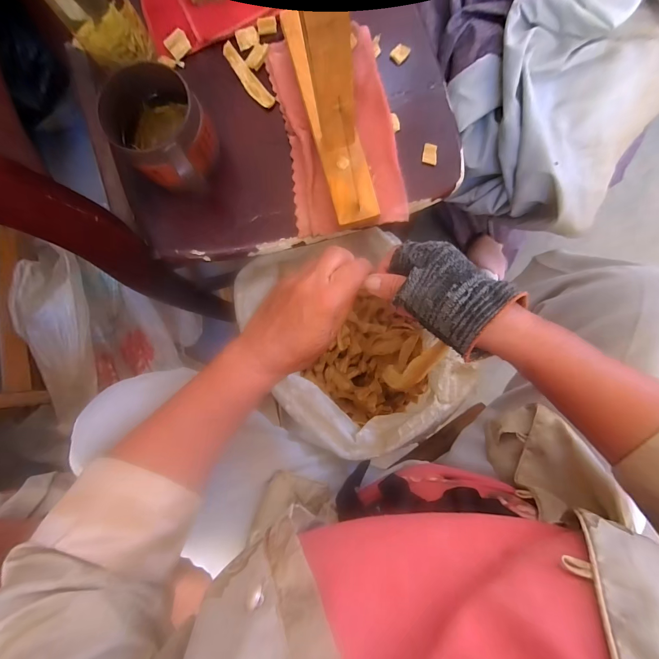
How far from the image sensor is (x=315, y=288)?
273 millimetres

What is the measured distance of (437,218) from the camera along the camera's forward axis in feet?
2.64

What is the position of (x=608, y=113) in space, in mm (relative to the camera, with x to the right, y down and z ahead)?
(395, -305, 478)

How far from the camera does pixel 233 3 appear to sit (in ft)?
1.34

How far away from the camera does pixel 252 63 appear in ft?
1.30

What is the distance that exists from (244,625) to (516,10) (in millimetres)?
689

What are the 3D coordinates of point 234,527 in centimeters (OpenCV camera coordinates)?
(-9.0, 18.8, 32.1)

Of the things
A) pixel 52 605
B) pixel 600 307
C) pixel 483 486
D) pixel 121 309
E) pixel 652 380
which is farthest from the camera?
pixel 121 309

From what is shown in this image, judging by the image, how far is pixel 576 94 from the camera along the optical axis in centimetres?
48.9

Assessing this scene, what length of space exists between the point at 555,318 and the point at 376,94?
32.5 cm

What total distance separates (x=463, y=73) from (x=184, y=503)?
61.0 cm

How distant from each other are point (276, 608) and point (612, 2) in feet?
2.46

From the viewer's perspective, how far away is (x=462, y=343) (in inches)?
9.77

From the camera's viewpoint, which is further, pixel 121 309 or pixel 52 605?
pixel 121 309

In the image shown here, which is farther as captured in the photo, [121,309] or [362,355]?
[121,309]

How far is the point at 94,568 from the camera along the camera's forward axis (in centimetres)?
21.6

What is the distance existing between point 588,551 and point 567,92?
0.60 m

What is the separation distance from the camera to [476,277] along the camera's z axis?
0.827 ft

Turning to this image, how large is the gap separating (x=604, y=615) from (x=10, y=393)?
2.712ft

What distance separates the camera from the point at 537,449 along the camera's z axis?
0.36 metres

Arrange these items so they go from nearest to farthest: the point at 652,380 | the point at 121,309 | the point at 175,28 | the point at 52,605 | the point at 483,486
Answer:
the point at 52,605, the point at 652,380, the point at 483,486, the point at 175,28, the point at 121,309

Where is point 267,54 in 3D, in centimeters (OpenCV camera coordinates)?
(-7.2, -32.3, 39.6)

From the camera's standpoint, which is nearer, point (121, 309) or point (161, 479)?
point (161, 479)
